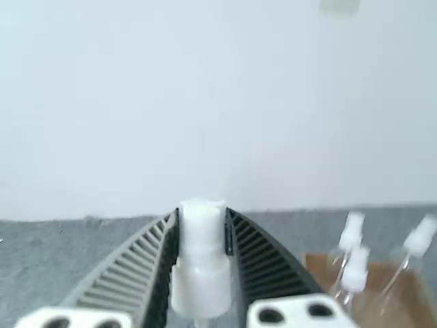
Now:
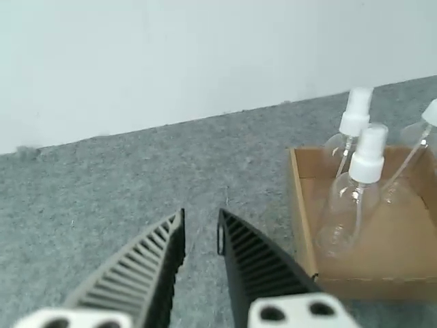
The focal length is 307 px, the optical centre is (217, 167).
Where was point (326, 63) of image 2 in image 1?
[338, 184]
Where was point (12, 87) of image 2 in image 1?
[95, 171]
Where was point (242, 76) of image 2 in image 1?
[269, 185]
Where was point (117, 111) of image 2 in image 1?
[167, 198]
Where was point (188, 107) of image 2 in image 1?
[222, 203]
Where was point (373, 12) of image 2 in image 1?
[377, 152]
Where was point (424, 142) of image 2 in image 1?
[405, 265]
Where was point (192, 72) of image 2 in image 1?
[230, 177]
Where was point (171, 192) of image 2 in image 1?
hidden
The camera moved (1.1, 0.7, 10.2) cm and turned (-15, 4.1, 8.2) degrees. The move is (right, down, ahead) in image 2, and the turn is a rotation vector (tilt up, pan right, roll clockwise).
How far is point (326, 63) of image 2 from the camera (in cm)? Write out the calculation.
Match in image 1: (338, 184)
Lens distortion: small
Corrected for the turn = (338, 184) rotated by (15, -4.1, -8.2) degrees = (312, 87)
Shift in y = 87 − 63 = 24 px
Pixels from centre = 87 − 167 = -80 px
Depth = (focal length × move down − pixels from centre × move ahead) ÷ shift = (307 × 0.7 − (-80) × 10.2) ÷ 24 = (214.9 − (-816)) ÷ 24 = 1030.9 ÷ 24 = 43.0 cm
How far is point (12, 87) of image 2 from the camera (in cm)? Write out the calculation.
Match in image 1: (95, 171)
Lens distortion: small
Corrected for the turn = (95, 171) rotated by (15, -4.1, -8.2) degrees = (61, 108)
Shift in x = 61 − 12 = 49 px
Pixels from centre = 61 − 217 = -156 px
Depth = (focal length × move right − pixels from centre × move ahead) ÷ shift = (307 × 1.1 − (-156) × 10.2) ÷ 49 = (337.7 − (-1591.2)) ÷ 49 = 1928.9 ÷ 49 = 39.4 cm
